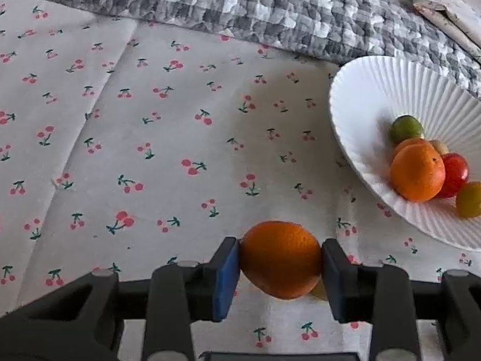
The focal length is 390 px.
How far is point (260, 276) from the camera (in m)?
0.140
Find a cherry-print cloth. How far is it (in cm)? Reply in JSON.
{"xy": [58, 142], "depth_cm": 24.6}
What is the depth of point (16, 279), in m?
0.179
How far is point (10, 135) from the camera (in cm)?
23.4
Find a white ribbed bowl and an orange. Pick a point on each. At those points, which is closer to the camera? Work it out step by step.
White ribbed bowl: at (371, 91), depth ≈ 35.1 cm
Orange: at (279, 253), depth ≈ 13.8 cm
Depths: 13.8 < 35.1
Answer: orange
